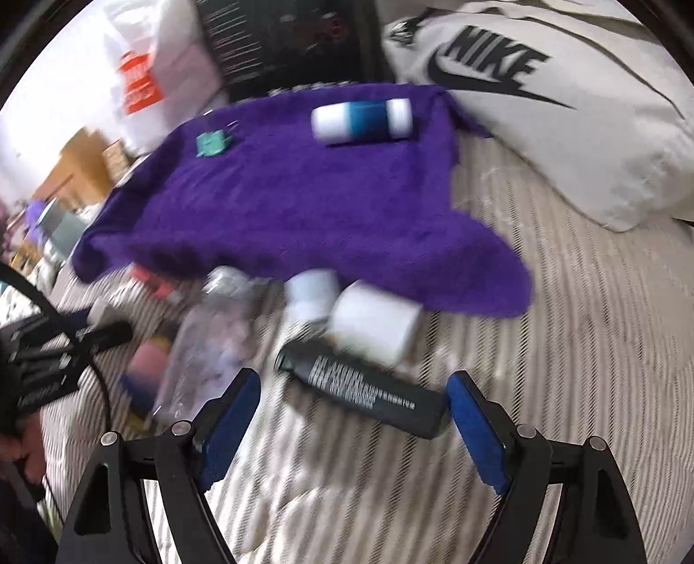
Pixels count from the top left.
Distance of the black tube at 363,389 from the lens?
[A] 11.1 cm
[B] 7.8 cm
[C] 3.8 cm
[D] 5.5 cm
A

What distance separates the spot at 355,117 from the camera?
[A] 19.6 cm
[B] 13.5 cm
A

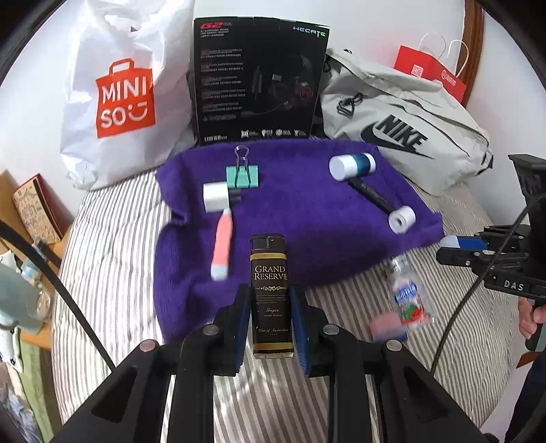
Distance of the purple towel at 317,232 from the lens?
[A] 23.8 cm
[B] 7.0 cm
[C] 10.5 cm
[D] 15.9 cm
A

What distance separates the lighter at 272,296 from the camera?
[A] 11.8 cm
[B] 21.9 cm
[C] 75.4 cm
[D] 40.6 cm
A

